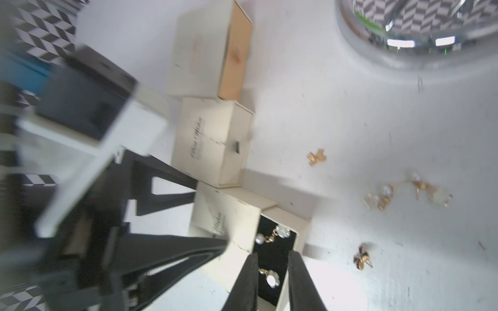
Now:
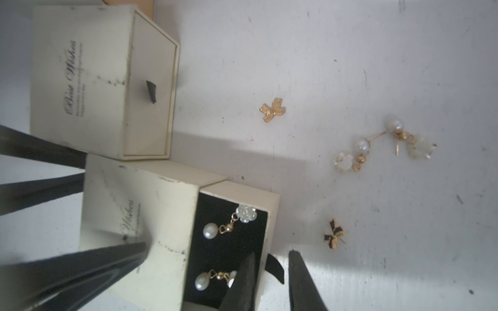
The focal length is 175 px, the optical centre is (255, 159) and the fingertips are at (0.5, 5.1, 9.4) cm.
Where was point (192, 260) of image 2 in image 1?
[251, 257]
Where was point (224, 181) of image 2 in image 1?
[274, 207]
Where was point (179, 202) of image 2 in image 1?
[248, 218]
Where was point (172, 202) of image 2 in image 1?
[244, 217]
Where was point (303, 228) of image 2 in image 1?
[337, 249]
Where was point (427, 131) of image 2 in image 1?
[444, 184]
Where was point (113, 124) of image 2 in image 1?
[215, 166]
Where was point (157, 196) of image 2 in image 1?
[235, 212]
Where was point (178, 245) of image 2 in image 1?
[245, 245]
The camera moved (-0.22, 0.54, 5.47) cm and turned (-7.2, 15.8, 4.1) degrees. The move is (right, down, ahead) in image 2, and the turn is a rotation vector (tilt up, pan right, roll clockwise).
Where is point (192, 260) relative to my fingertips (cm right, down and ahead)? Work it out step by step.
Match in image 1: (251, 257)
Lens distortion: small, but non-square pixels can throw off triangulation
Estimated depth ~ 12.5 cm
Right of the camera ~ -4.5 cm
Down from the camera ~ 6.8 cm
From the fingertips = (right, down, depth) - fingertips = (-4.5, 6.8, 12.5) - (0.5, 5.1, 9.4) = (-5.0, 1.7, 3.1) cm
Between the fingers? no
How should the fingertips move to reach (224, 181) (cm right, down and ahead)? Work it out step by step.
Match in image 1: (274, 207)
Lens distortion: small
Without the rotation = (274, 207) rotated by (7.2, -15.8, -4.1) degrees = (228, 184)
Shift in x = 228 - 224 = 4 px, too small to triangulate
Estimated depth ~ 11.7 cm
Right of the camera = (x - centre x) * depth / focal length = (224 - 255) * 11.7 / 175 = -2.1 cm
Down from the camera = (y - centre y) * depth / focal length = (181 - 159) * 11.7 / 175 = 1.5 cm
From the fingertips = (right, down, depth) - fingertips = (-2.1, 1.5, 11.7) - (0.5, 5.1, 9.4) = (-2.6, -3.6, 2.3) cm
Between the fingers? no
